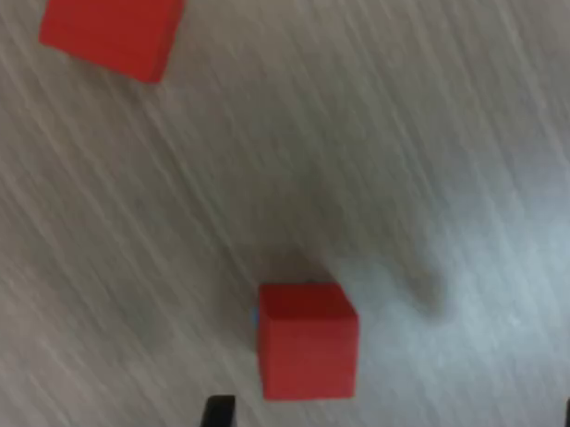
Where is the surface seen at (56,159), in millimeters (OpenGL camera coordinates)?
(-64, 15, -158)

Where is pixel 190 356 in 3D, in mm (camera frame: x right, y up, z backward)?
(-30, -45, -177)

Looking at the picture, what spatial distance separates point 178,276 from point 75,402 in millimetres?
52

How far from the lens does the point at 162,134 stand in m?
0.160

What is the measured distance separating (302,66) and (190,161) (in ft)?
0.138

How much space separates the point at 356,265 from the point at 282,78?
61 mm

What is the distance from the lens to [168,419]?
0.595 feet

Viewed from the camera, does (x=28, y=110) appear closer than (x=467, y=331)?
Yes

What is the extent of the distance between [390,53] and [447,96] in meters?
0.022

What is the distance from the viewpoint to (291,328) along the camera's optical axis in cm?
15.1

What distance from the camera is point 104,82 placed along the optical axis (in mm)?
155

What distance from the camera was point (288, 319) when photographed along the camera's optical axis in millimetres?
151

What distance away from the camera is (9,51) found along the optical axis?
0.151 metres

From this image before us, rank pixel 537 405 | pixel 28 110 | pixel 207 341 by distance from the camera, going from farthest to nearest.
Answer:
pixel 537 405 > pixel 207 341 > pixel 28 110

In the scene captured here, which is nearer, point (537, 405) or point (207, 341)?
point (207, 341)

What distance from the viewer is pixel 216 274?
17.2 centimetres

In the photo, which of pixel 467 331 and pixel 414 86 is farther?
pixel 467 331

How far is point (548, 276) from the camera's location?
0.609 feet

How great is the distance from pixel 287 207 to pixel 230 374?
0.188 feet

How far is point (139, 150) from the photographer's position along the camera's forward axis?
0.527 feet

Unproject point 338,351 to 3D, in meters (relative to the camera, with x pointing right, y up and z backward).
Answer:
(0.015, -0.038, -0.153)

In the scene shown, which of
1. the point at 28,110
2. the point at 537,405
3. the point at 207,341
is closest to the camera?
the point at 28,110

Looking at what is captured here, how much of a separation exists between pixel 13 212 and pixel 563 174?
0.165 metres
